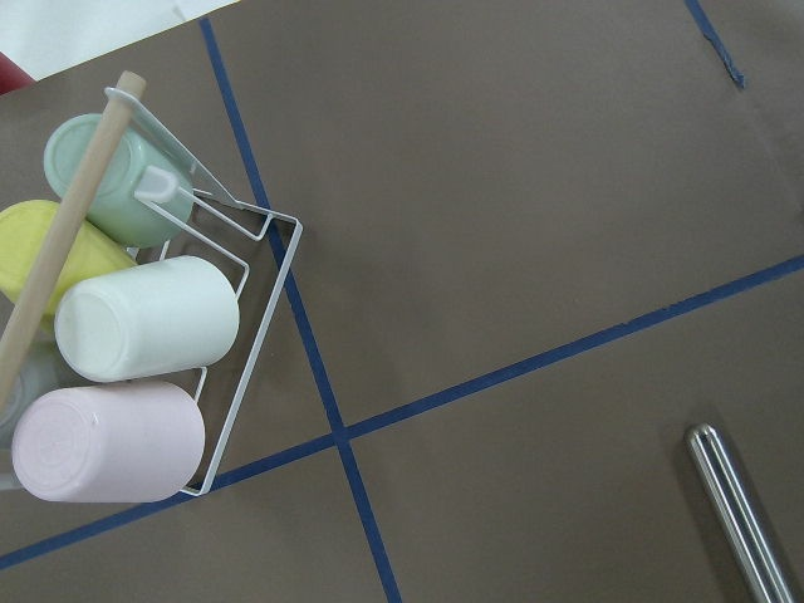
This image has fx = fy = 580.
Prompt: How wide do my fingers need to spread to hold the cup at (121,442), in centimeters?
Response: 6.3

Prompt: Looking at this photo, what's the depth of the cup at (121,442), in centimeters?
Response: 31.0

